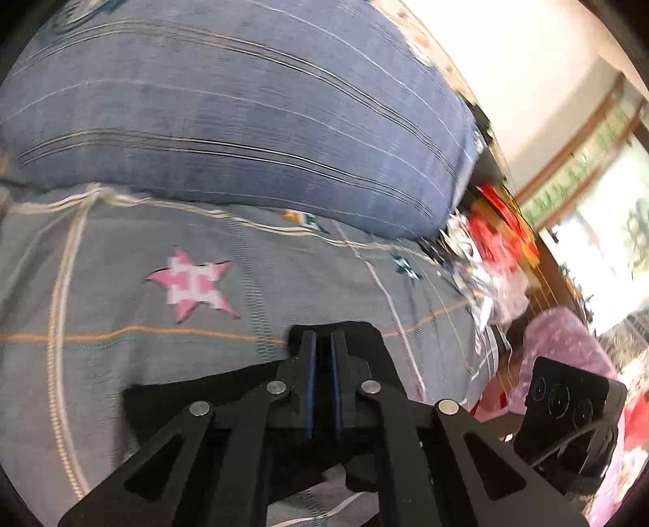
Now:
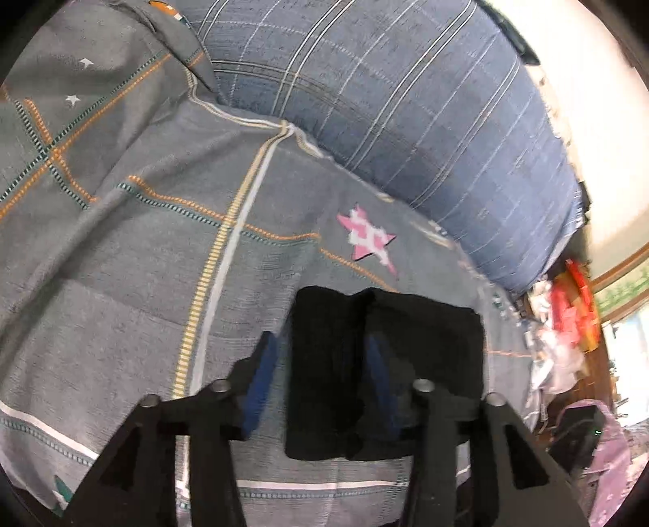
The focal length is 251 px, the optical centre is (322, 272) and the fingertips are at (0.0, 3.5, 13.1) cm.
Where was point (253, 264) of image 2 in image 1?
[79, 378]
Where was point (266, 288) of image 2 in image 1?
[96, 397]
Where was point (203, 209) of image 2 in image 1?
[32, 336]
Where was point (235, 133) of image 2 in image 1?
[46, 228]
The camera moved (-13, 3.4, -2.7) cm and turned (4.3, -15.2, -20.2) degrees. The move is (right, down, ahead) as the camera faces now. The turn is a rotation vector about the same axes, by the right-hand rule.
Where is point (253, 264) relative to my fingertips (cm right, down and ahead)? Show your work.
Match in image 1: (79, 378)
Lens distortion: too large to triangulate
Estimated depth: about 19.1 cm
Right of the camera = (x - centre x) * depth / focal length = (253 - 322) * 19.1 / 251 = -5.3 cm
Down from the camera = (y - centre y) * depth / focal length = (264 - 272) * 19.1 / 251 = -0.6 cm
Offset = (right, down, depth) - fingertips = (-5.3, -0.6, 19.1) - (0.0, 3.5, 13.1) = (-5.3, -4.1, 6.0) cm
Between the fingers? no
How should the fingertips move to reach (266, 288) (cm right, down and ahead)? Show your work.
Match in image 1: (96, 397)
Lens distortion: too large to triangulate
Estimated depth: about 18.6 cm
Right of the camera = (x - centre x) * depth / focal length = (266 - 322) * 18.6 / 251 = -4.1 cm
Down from the camera = (y - centre y) * depth / focal length = (288 - 272) * 18.6 / 251 = 1.2 cm
Offset = (right, down, depth) - fingertips = (-4.1, 1.2, 18.6) - (0.0, 3.5, 13.1) = (-4.1, -2.3, 5.5) cm
Between the fingers? no
